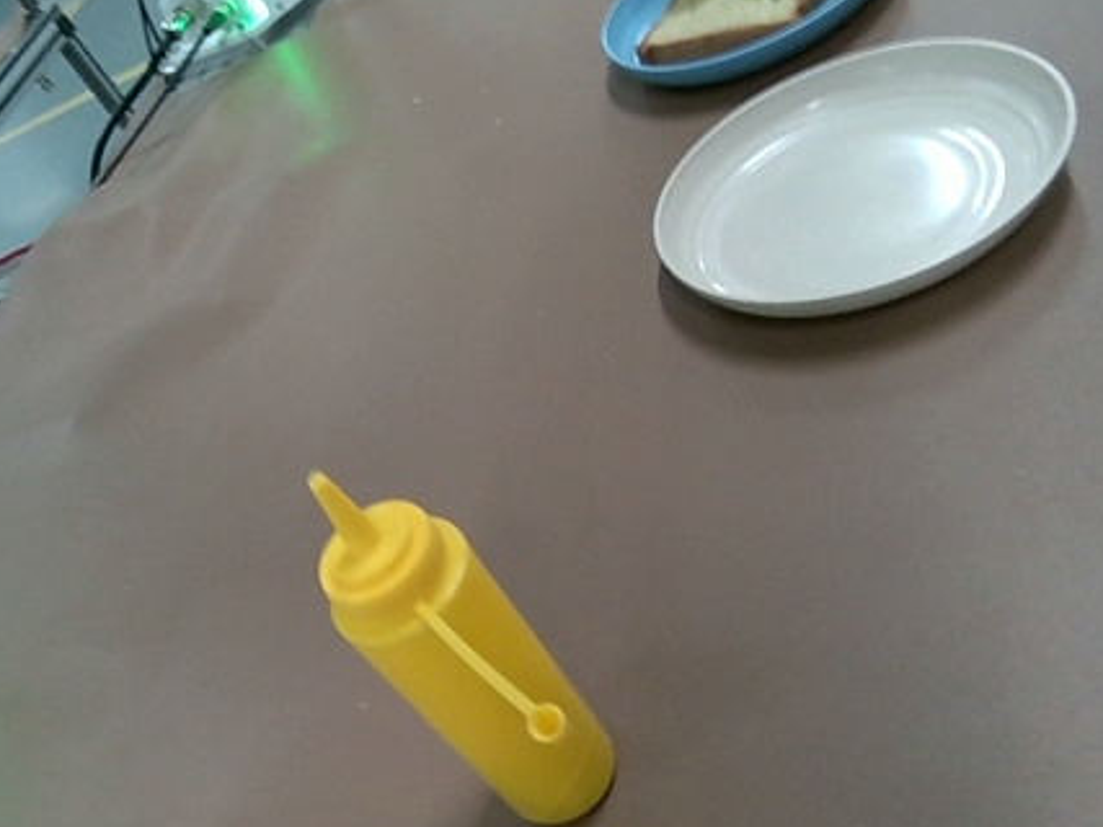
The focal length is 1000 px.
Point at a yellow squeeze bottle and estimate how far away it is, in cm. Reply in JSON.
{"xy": [412, 593], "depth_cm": 28.9}
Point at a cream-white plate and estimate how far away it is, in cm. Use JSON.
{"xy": [882, 166], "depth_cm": 51.5}
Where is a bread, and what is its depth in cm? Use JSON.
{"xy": [703, 24], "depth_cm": 65.4}
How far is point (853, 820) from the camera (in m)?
0.335
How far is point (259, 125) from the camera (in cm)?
98.7
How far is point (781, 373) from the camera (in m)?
0.470
